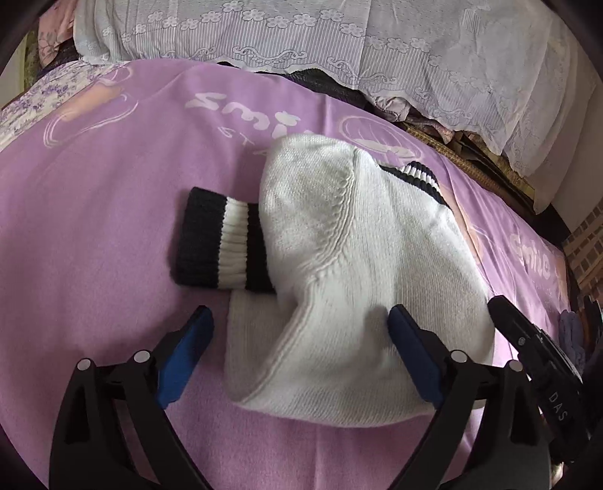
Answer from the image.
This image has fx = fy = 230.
**How far off is the white socks at pixel (x=358, y=264) from whoever took this picture? A rough figure will do.**
Approx. 115 millimetres.

**Is the spot at (x=273, y=162) nearer than 300 millimetres to the camera or not?**
Yes.

**As seen in the photo, which lies farther from the camera: the purple blanket at pixel (x=113, y=226) or the spot at (x=282, y=57)?**
The spot at (x=282, y=57).

